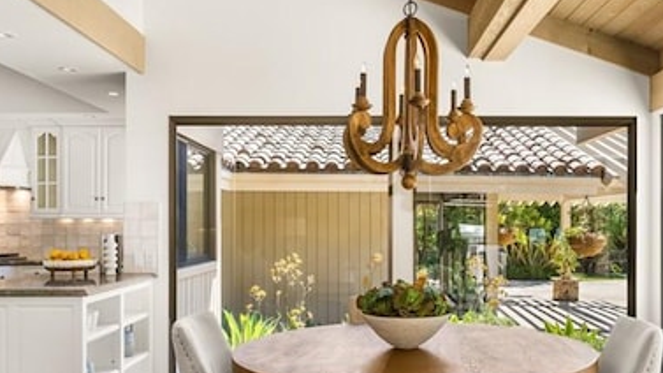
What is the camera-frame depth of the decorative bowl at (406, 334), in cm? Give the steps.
Edges: (363, 318), (449, 318)
Actual span across the view ≈ 34.9 cm
Span in pixels = 449 − 363 = 86 px
Focal length ≈ 660 px
Depth = focal length × actual span / span in pixels = 660 × 34.9 / 86 = 267.8 cm
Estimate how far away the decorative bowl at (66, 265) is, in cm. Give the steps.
Edges: (42, 265), (97, 265)
Actual span across the view ≈ 33.3 cm
Span in pixels = 97 − 42 = 55 px
Depth = focal length × actual span / span in pixels = 660 × 33.3 / 55 = 399.6 cm
